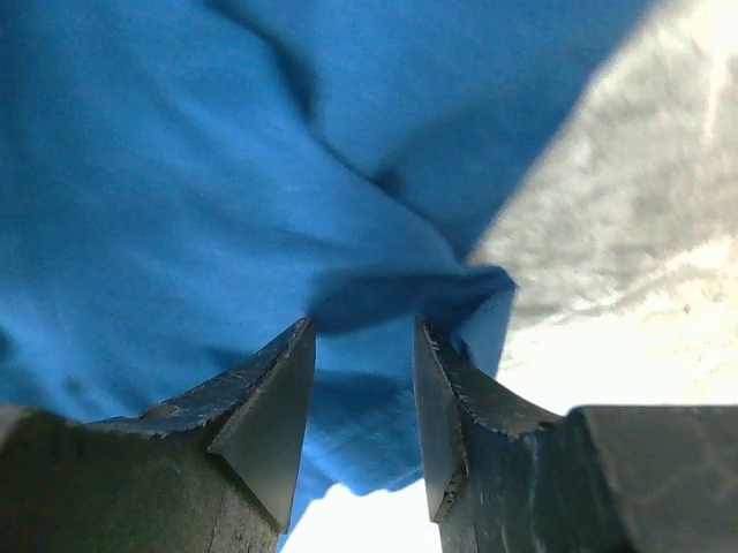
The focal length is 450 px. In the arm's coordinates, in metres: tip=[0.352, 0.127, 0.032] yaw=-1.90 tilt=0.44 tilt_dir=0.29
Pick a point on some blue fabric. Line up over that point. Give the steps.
Blue fabric: pixel (226, 169)
Spot straight below the gripper: (368, 318)
Gap right in the image ~ -0.047 m
Gap up in the image ~ 0.047 m
Image right, in the arm's axes = (cos(yaw), sin(yaw)) = (cos(-1.90), sin(-1.90)) = (-0.323, -0.946)
Image up, in the arm's axes = (-sin(yaw), cos(yaw)) = (0.946, -0.323)
Move = gap right * image right + gap up * image up = -0.047 * (-0.323, -0.946) + 0.047 * (0.946, -0.323) = (0.060, 0.029) m
New position = tip + move = (0.352, 0.127) + (0.060, 0.029) = (0.412, 0.156) m
Length of the move = sqrt(0.060**2 + 0.029**2) = 0.067 m
Lined up before moving (within 0.02 m)? 0.067 >= 0.02, so no
